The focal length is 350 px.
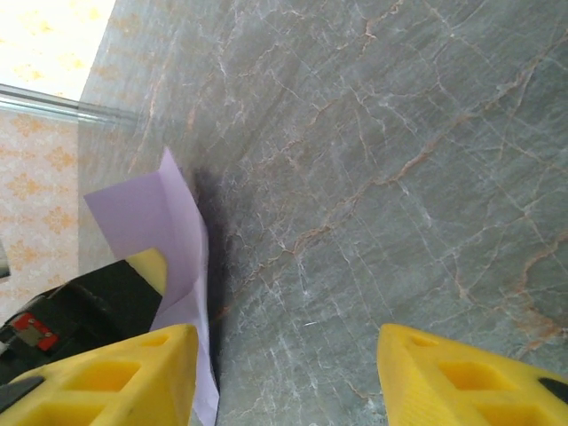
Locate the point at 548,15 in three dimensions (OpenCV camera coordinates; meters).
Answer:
(0.082, -0.061, 0.109)

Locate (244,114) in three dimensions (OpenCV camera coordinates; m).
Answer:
(-0.030, -0.067, 0.241)

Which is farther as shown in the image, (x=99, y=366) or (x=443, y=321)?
(x=443, y=321)

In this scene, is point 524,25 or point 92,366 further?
point 524,25

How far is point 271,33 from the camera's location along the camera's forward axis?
0.730ft

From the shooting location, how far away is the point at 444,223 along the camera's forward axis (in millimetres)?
131

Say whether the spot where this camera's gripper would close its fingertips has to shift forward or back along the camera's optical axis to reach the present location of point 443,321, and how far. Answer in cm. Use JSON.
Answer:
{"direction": "forward", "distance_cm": 3.6}

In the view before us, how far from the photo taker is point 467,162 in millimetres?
125

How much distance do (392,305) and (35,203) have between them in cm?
79.6

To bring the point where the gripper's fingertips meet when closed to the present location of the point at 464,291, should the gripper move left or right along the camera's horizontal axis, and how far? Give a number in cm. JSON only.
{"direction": "right", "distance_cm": 6.3}

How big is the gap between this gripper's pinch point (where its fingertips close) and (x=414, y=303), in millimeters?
67

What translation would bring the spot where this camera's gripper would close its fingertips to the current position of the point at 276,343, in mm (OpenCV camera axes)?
(-7, 43, 110)

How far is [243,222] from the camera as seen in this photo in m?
0.24

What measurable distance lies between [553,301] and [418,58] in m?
0.10

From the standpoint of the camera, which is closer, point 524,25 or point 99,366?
point 99,366

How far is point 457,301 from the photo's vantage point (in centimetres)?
12.5

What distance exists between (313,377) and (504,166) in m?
0.13

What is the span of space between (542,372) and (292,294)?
137 millimetres

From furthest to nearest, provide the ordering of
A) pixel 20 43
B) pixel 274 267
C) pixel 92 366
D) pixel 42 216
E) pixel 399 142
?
1. pixel 42 216
2. pixel 20 43
3. pixel 274 267
4. pixel 399 142
5. pixel 92 366

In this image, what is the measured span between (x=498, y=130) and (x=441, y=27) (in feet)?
0.16

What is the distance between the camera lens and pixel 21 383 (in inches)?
2.50

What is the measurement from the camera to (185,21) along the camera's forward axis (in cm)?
33.0

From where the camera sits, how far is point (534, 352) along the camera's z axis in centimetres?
10.7

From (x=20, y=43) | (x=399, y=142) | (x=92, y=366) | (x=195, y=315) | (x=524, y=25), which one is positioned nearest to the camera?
(x=92, y=366)

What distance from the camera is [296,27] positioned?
0.666 feet

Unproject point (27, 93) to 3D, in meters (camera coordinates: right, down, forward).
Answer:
(-0.556, -0.249, 0.733)

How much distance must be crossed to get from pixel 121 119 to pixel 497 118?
1.627 ft
